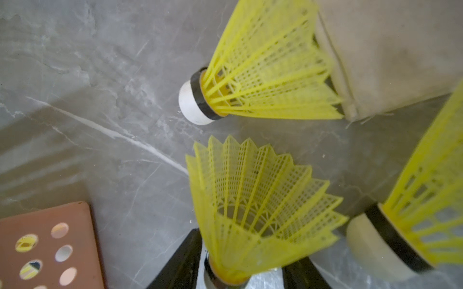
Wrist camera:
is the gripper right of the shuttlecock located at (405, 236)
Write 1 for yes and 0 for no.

0

